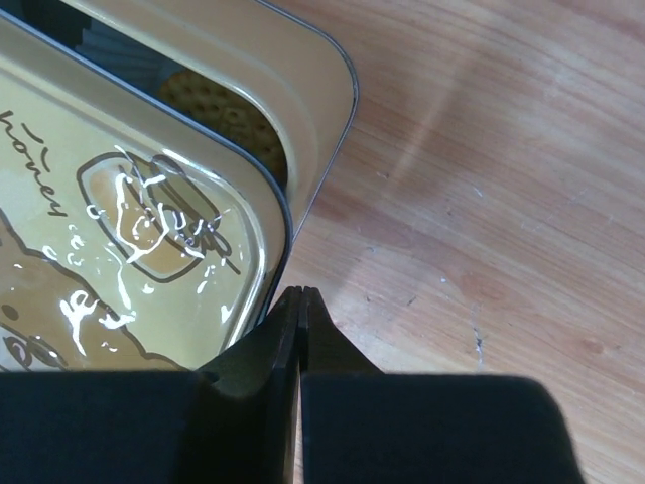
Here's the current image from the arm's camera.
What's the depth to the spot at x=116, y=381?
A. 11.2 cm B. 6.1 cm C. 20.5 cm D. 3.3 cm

D. 3.3 cm

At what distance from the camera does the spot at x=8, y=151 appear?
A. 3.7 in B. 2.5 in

A. 3.7 in

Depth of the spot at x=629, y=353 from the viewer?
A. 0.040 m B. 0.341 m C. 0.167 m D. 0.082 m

C. 0.167 m

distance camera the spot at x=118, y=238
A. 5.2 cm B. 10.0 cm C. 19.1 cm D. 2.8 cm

B. 10.0 cm

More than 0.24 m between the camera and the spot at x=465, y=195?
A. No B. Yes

A. No

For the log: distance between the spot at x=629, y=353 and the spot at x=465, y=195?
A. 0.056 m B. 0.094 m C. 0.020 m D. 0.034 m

B. 0.094 m

